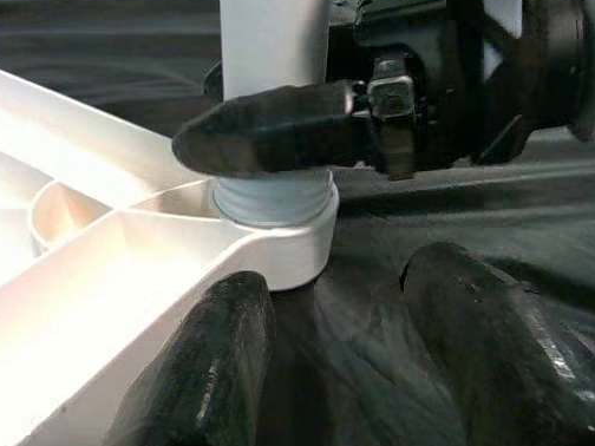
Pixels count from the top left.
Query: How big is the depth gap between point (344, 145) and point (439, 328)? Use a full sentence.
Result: The distance from the camera to point (344, 145) minus the distance to point (439, 328) comes out to 4 centimeters.
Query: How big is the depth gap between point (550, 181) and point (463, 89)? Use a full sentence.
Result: The distance from the camera to point (550, 181) minus the distance to point (463, 89) comes out to 11 centimeters.
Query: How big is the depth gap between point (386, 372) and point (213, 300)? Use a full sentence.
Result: The distance from the camera to point (386, 372) minus the distance to point (213, 300) comes out to 7 centimeters.
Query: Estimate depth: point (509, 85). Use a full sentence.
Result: In camera coordinates, point (509, 85) has a depth of 12 centimeters.
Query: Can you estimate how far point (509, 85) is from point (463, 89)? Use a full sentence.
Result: Point (509, 85) lies at a distance from point (463, 89) of about 1 centimeter.
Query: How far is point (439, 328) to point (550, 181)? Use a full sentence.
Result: As the crow flies, point (439, 328) to point (550, 181) is 19 centimeters.
